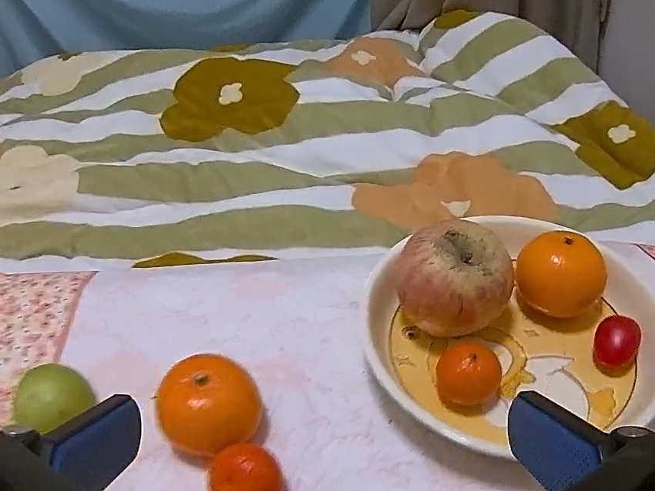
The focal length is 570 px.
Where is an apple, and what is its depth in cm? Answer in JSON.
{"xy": [454, 278], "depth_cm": 31.3}
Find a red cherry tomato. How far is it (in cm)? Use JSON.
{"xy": [616, 340], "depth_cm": 31.6}
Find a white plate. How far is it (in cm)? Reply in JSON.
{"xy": [629, 294], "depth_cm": 34.9}
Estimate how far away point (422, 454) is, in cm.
29.9
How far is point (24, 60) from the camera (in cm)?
142.0
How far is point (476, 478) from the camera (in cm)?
28.5
